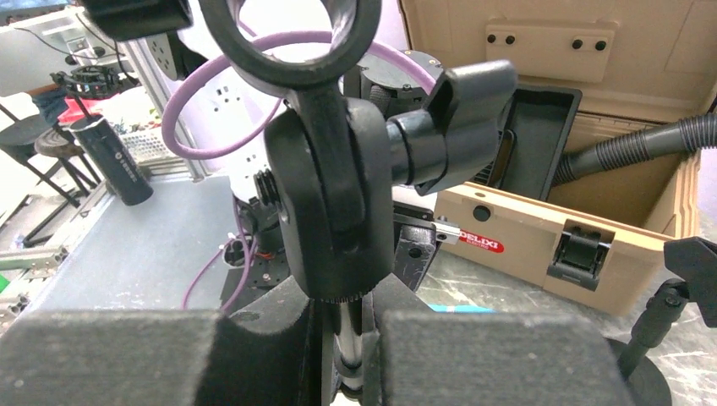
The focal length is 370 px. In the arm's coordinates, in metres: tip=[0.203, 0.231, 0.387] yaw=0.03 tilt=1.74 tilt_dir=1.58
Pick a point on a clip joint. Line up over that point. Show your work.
Clip joint: at (334, 203)
Spot straight below the gripper: below the image
Offset right in the image ~ 0.008 m
Offset up in the image ~ -0.047 m (measured in the arm's xy plane; from this camera angle, the point appears above the landing spot)
Image right, in the arm's axes = (cos(yaw), sin(yaw)) = (cos(0.03), sin(0.03)) = (1.000, 0.030)
Image up, in the arm's axes = (-sin(yaw), cos(yaw)) = (-0.030, 1.000)
Move = offset right * image right + offset up * image up = 0.008 * (1.000, 0.030) + (-0.047) * (-0.030, 1.000) = (0.009, -0.047) m
Target = tip + move = (0.203, 0.231) + (0.009, -0.047) = (0.212, 0.184) m
Length of the move = sqrt(0.009**2 + (-0.047)**2) = 0.048 m
Lined up before the move (within 0.02 m)? 0.048 >= 0.02, so no
